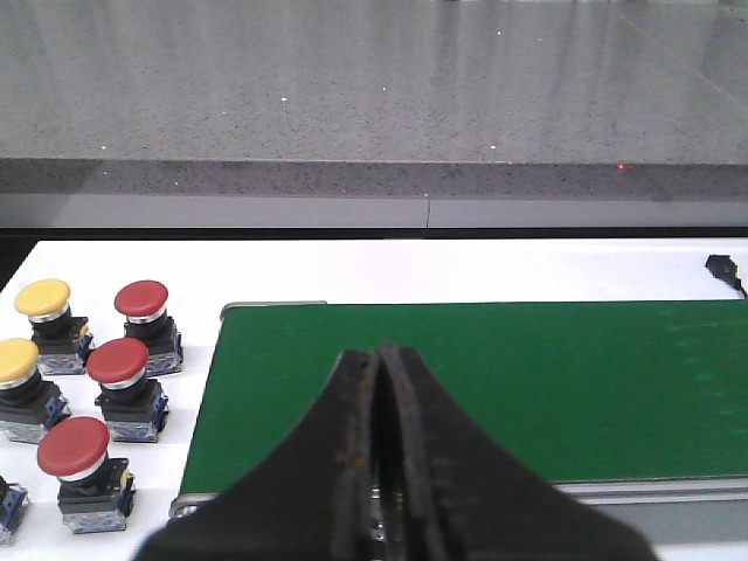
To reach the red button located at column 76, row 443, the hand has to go left.
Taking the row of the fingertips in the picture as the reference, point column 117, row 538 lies below it.
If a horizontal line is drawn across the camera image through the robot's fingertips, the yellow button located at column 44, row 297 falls above it.
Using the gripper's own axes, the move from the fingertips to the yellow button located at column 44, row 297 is 24.0 centimeters left, 10.8 centimeters down and 29.9 centimeters forward.
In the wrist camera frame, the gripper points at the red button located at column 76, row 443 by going down.
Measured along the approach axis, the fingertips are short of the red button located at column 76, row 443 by 17.9 centimeters.
